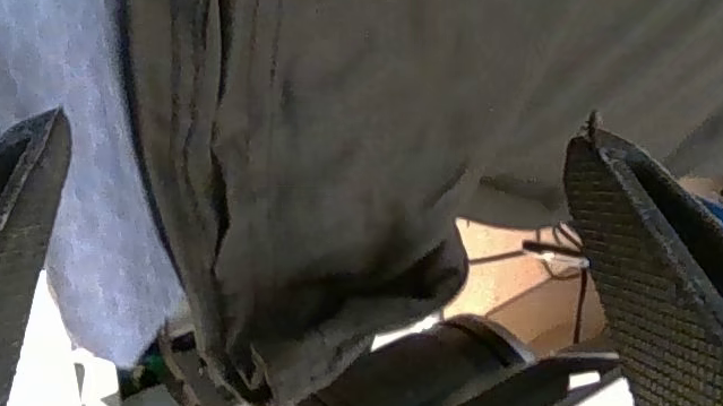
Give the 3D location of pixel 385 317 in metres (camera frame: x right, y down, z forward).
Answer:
(0.006, 0.034, 0.223)

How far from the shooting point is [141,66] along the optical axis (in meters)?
0.15

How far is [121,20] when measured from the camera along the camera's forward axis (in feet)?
0.47

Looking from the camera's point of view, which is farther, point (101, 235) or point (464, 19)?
point (464, 19)

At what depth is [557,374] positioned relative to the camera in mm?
414

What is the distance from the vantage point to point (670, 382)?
0.10 metres

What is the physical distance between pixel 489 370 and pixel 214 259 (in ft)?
0.90

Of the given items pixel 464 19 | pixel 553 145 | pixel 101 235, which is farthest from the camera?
pixel 553 145

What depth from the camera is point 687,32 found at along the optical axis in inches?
11.94

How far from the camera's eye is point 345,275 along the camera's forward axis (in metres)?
0.23

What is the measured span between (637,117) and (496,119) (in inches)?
4.40

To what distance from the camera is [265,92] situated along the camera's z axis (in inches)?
7.22

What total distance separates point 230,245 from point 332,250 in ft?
0.11

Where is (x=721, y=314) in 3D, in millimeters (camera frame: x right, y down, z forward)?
(39, 12, 88)

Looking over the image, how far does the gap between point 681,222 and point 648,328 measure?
15mm

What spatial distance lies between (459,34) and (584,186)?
0.10 metres

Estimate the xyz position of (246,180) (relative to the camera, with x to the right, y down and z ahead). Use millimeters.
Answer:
(-32, -6, 199)

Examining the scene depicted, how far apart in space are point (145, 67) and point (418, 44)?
0.272ft

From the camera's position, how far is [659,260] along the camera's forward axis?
98 millimetres

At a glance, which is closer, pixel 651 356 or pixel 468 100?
pixel 651 356

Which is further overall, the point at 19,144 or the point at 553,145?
the point at 553,145

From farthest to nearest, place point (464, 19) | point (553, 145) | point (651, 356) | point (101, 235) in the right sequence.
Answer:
point (553, 145), point (464, 19), point (101, 235), point (651, 356)

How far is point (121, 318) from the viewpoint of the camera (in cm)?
15.7
